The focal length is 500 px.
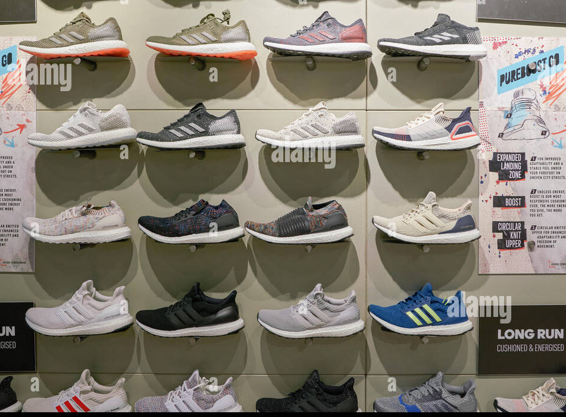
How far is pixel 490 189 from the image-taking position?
331cm

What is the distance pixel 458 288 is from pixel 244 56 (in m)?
2.12

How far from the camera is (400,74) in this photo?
3289 mm

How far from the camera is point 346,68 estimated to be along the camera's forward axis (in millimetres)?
3296

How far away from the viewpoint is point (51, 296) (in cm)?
350

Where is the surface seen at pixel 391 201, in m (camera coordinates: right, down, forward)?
(0.74, -0.05, 3.33)

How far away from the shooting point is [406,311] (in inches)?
125

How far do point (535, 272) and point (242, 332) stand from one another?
204 cm

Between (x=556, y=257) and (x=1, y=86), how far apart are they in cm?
395

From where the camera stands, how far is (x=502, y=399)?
10.9 ft

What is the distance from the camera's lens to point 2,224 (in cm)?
348

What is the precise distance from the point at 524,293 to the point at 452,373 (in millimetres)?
736

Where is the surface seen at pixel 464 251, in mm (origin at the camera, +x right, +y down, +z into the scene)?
(1236, 293, 3356)

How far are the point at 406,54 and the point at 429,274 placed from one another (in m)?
1.48

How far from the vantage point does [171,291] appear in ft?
11.3

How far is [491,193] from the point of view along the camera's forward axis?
3.32 metres

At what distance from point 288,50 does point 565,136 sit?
1.96 meters

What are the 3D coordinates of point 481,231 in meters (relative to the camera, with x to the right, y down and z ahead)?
(1.34, 0.15, 3.33)
